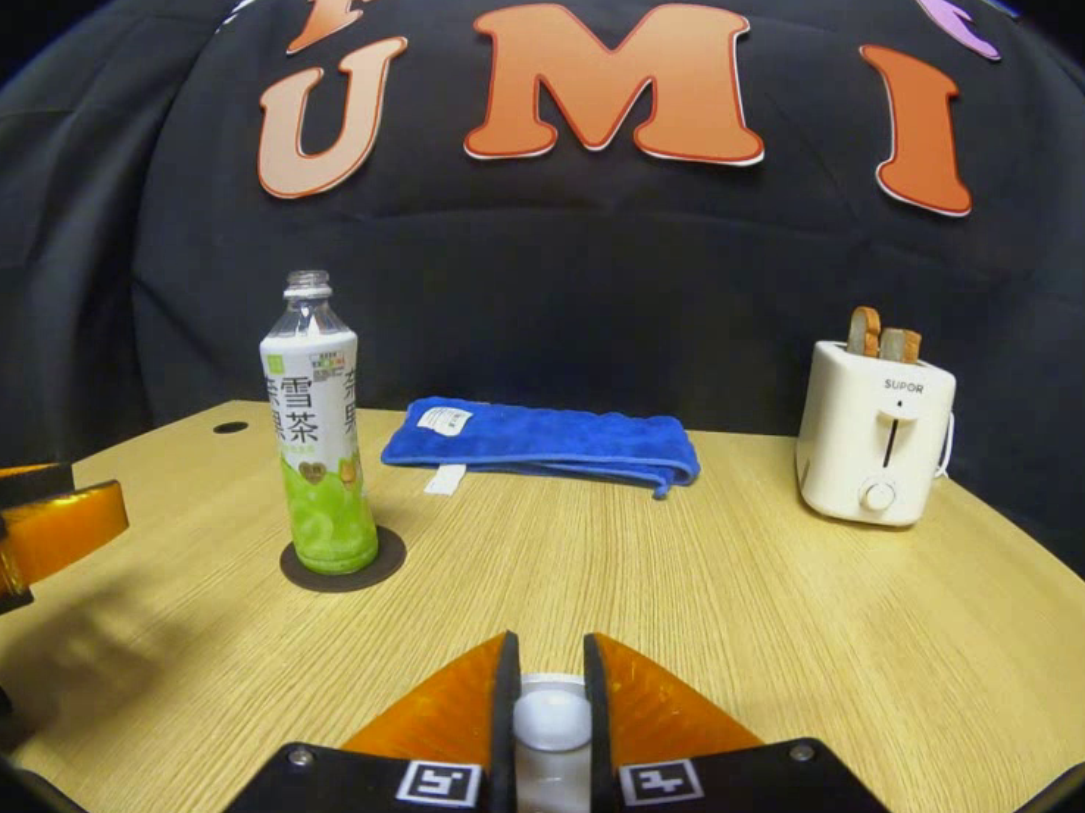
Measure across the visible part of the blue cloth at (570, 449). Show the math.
Real size ≈ 34.6 cm
Opposite edges: (394, 434), (698, 460)
Size in the image = √((698 - 394)² + (460 - 434)²) = 305 px
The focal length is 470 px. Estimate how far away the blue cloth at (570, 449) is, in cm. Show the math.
Depth = focal length × real size / size in the image = 470 × 34.6 / 305 = 53.3 cm
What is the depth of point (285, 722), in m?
0.153
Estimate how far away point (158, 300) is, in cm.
68.2
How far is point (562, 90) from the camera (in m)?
0.436
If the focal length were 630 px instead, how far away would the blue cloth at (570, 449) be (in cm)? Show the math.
Depth = focal length × real size / size in the image = 630 × 34.6 / 305 = 71.5 cm
